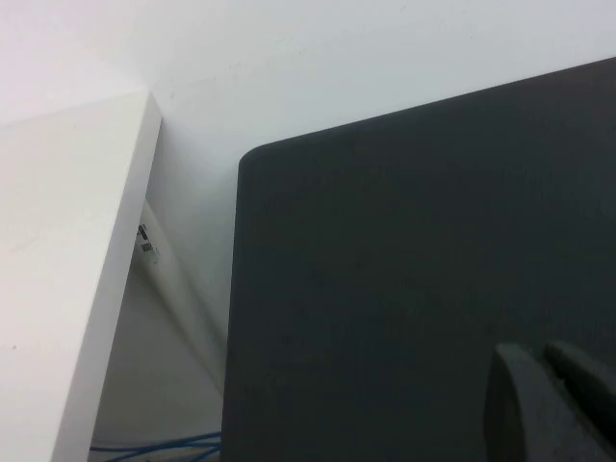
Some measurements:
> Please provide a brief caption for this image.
Dark panel beside a white surface
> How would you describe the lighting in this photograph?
The lighting is soft and fairly dim, without harsh shadows.
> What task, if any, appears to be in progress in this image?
No clear task is evident
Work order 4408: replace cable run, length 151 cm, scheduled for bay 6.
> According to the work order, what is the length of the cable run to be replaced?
The cable run to be replaced is 151 cm long.
> Range to the point seen at (x=404, y=269)? Answer in cm. A rough figure will do. Number only.
50
